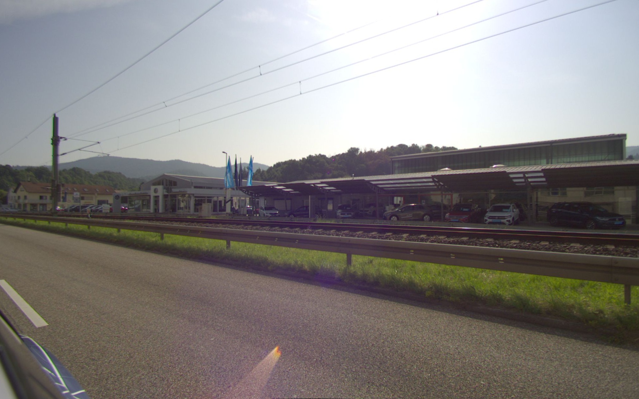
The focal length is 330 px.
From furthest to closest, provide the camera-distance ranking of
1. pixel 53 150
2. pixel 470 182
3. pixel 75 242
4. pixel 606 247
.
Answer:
pixel 53 150 > pixel 470 182 > pixel 75 242 > pixel 606 247

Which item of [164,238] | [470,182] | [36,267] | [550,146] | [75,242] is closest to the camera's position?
[36,267]

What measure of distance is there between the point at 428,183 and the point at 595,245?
1992 centimetres

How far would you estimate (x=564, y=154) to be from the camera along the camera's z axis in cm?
3430

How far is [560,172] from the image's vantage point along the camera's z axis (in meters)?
21.0

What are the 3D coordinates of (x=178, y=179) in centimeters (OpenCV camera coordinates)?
(-2264, -304, 5511)

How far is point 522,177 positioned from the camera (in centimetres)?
2287

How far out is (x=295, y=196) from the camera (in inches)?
1574

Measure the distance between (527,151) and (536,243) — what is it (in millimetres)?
33837

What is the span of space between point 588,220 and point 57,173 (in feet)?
135

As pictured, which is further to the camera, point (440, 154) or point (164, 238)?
point (440, 154)

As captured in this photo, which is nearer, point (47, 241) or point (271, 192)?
point (47, 241)

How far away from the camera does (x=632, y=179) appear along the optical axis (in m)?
20.4

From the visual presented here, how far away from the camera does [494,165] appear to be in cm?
3845

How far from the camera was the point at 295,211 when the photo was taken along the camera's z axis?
117 feet

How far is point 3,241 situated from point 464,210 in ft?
88.8

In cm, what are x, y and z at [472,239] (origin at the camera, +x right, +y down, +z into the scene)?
(428, 109, 901)

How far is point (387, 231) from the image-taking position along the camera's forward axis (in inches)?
450

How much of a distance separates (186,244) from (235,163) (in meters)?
33.3

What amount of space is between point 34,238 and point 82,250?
7254mm

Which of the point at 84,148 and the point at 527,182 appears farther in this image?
the point at 84,148

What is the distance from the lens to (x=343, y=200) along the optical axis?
37.0 meters

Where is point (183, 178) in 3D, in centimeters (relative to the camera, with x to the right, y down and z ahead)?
(-2327, -341, 5878)
